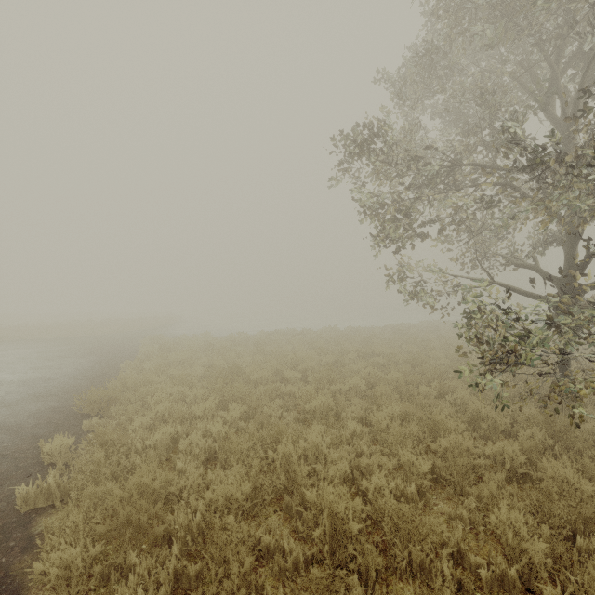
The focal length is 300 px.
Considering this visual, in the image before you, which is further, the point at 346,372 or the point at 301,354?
the point at 301,354

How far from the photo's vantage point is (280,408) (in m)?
6.90

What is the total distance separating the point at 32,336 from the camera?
2030cm

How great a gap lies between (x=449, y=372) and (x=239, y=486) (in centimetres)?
853

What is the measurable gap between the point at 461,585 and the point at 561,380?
355cm

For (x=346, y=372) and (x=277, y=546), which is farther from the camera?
(x=346, y=372)

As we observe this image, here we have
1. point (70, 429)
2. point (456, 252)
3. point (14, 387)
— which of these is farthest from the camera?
point (456, 252)

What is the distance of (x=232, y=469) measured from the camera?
416 centimetres

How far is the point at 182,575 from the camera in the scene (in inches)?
112

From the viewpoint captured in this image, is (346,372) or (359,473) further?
(346,372)

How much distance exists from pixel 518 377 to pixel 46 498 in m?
10.5

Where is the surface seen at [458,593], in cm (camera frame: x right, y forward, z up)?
(146, 269, -267)

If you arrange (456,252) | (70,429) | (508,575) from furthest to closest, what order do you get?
(456,252) → (70,429) → (508,575)

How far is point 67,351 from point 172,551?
16449 mm

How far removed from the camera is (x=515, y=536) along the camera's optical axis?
10.7 feet

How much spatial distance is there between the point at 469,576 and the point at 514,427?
4.14m

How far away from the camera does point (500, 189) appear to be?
544 centimetres

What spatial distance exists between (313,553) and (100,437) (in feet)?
12.3

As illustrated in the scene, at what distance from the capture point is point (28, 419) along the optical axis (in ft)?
22.6

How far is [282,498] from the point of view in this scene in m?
4.11

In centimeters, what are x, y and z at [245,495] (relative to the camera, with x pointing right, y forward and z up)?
(-64, 368, -245)

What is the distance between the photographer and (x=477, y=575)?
2967 millimetres
